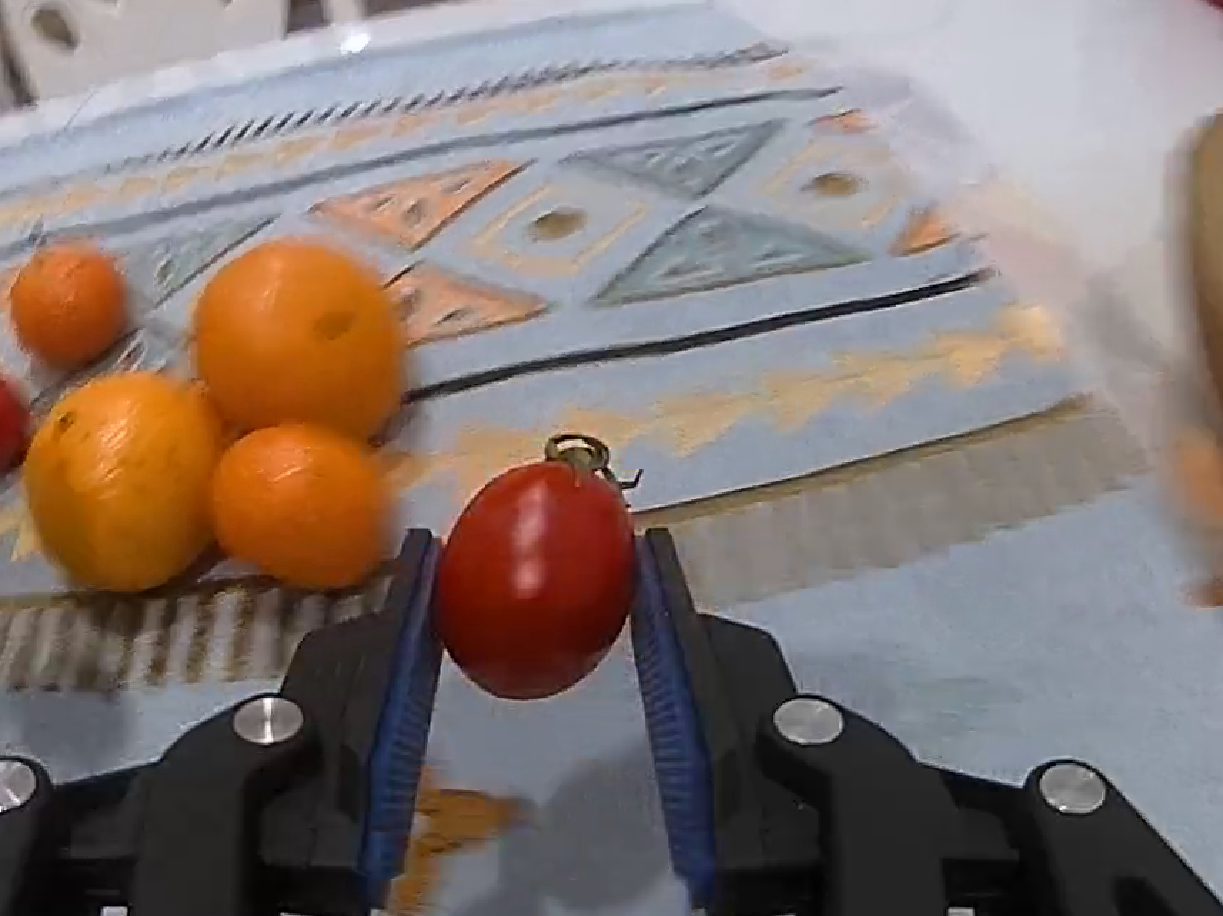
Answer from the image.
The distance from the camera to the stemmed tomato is 10.4 centimetres.
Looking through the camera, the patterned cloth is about 28.7 centimetres away.
